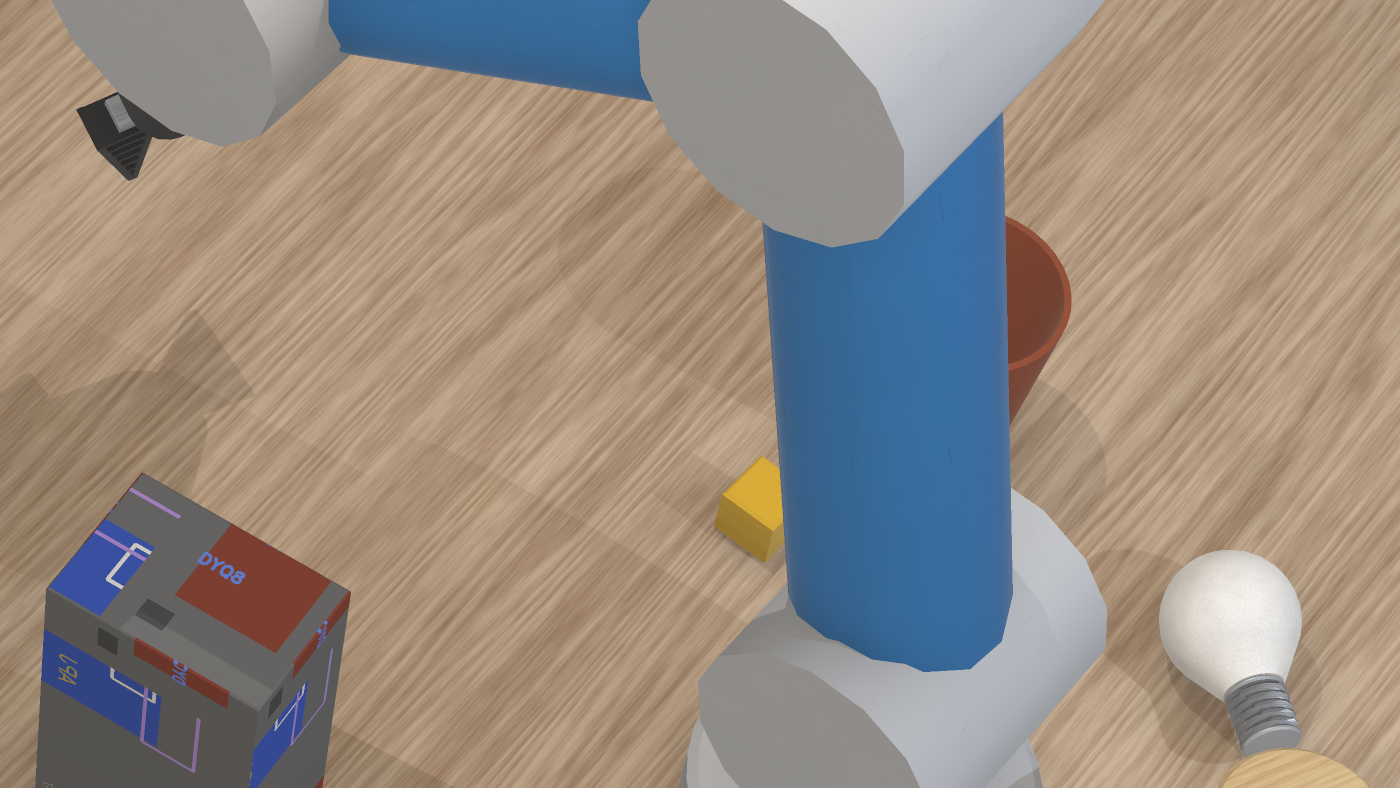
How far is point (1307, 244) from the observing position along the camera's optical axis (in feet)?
7.200

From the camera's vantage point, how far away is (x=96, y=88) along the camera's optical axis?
2.152m

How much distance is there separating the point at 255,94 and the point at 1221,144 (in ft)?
2.139

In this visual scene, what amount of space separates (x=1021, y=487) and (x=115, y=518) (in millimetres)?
444

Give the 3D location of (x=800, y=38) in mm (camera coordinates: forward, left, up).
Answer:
(1587, -32, 113)

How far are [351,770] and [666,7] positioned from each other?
0.465 meters

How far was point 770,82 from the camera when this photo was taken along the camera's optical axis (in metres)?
1.611

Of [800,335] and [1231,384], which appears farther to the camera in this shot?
[1231,384]

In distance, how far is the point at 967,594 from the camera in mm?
1813

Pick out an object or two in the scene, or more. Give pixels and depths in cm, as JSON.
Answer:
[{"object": "bulb", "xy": [1237, 641], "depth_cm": 200.8}]

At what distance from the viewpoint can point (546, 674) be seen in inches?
79.20

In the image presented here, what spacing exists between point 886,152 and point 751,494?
46.4 cm

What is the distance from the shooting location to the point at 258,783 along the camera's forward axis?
183.9 centimetres

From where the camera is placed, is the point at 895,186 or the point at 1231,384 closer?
the point at 895,186

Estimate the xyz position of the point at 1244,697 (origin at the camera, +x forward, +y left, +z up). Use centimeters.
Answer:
(200.8, -22.0, -12.3)

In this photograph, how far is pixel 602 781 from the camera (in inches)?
78.20

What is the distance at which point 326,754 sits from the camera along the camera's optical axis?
6.278ft

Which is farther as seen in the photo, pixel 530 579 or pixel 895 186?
pixel 530 579
